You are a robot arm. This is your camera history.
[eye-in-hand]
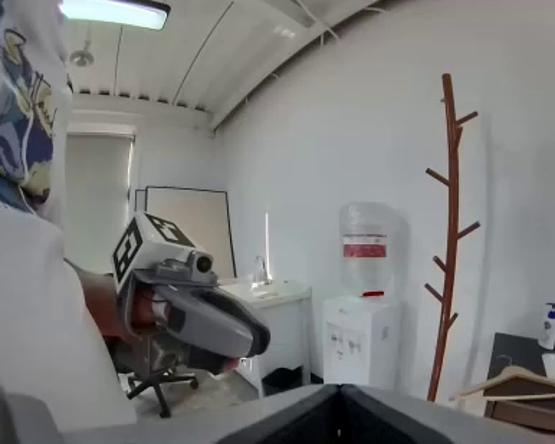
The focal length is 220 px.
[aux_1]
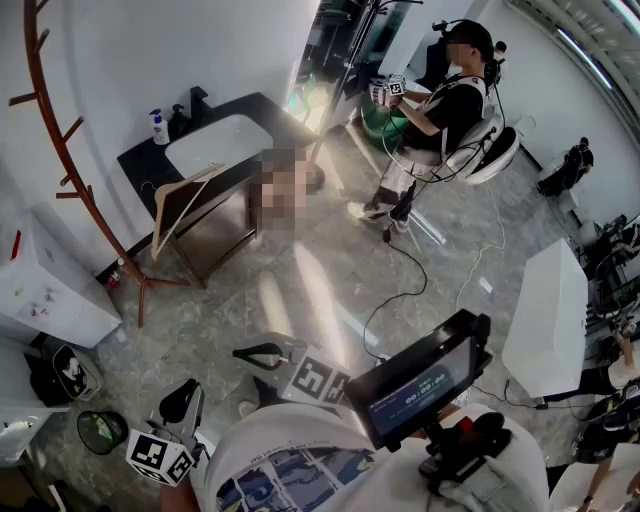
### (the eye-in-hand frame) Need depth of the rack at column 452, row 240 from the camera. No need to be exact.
51 centimetres

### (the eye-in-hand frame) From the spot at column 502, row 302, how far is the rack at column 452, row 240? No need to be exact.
41 centimetres

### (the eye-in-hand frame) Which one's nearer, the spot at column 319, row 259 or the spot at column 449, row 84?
the spot at column 449, row 84

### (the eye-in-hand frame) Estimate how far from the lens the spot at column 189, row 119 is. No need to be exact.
312 centimetres

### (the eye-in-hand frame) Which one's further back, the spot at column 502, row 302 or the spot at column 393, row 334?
the spot at column 393, row 334

